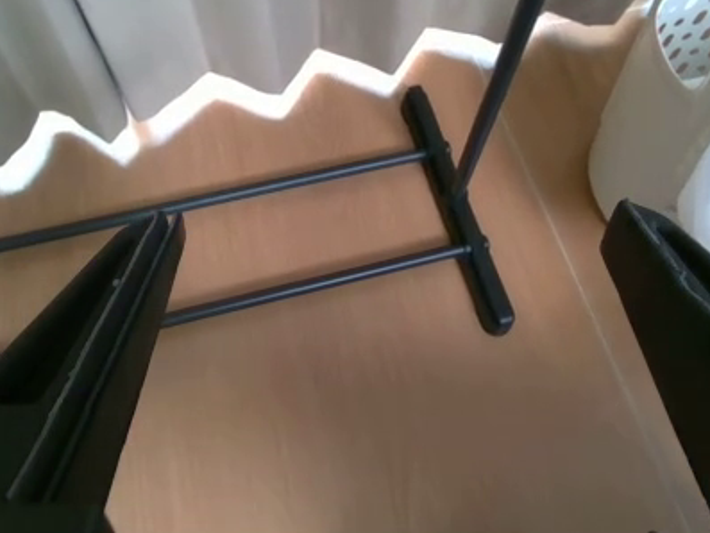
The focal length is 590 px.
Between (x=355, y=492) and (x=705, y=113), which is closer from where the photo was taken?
(x=705, y=113)

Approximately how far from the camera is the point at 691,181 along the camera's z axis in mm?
587

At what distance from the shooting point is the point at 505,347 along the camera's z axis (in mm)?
794

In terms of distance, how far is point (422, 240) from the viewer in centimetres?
85.6

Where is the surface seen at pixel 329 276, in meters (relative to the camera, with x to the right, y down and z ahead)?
(-0.034, 0.013, 0.812)

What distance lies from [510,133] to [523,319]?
12.47 inches

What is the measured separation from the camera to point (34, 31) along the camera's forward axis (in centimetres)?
69.8

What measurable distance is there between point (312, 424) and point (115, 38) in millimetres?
552

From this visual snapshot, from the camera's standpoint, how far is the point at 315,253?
839 mm

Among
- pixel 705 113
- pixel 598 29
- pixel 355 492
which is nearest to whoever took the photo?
pixel 705 113

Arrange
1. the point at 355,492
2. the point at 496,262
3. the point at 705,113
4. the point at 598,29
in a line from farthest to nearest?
the point at 598,29 → the point at 496,262 → the point at 355,492 → the point at 705,113

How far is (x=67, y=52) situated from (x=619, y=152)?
2.358 feet

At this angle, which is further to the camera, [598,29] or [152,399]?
[598,29]

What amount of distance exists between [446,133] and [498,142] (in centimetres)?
8.4

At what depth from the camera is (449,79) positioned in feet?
3.23

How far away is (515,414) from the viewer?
0.76 meters

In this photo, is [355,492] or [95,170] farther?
[95,170]

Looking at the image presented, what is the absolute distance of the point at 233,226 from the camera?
85.1 centimetres

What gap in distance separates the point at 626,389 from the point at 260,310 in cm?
49.9

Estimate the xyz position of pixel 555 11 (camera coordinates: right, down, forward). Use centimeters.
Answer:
(34.5, -44.0, 99.7)

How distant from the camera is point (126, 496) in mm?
698

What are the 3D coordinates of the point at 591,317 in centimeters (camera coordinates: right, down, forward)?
(32.8, 7.0, 81.6)

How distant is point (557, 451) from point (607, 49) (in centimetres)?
70.9
